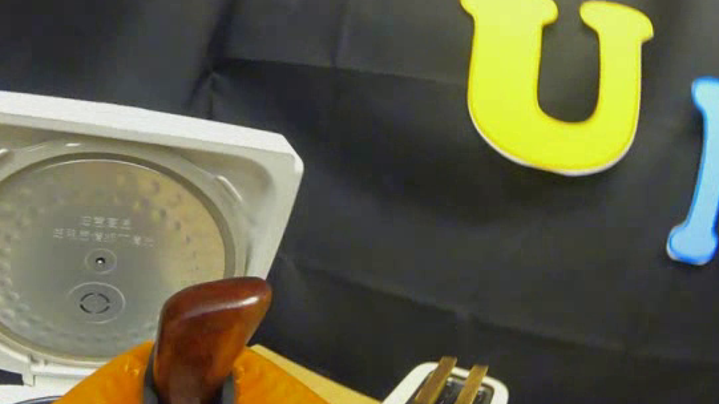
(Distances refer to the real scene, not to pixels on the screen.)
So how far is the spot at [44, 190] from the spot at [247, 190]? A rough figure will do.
approx. 12 centimetres
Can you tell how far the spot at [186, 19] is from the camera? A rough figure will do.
approx. 76 centimetres
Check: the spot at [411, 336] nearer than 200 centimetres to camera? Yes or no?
yes
